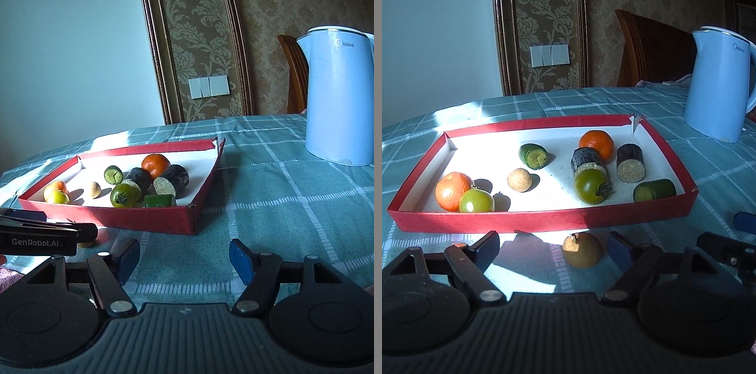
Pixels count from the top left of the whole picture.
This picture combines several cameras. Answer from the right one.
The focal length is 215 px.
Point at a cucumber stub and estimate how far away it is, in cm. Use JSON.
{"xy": [533, 155], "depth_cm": 25.3}
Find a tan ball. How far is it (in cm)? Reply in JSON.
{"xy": [518, 180], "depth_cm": 22.1}
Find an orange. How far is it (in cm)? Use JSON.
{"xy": [452, 190], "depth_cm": 19.5}
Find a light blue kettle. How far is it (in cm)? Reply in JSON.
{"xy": [724, 83], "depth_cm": 27.9}
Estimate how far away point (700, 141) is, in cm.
32.0
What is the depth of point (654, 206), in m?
0.170
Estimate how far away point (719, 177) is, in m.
0.236
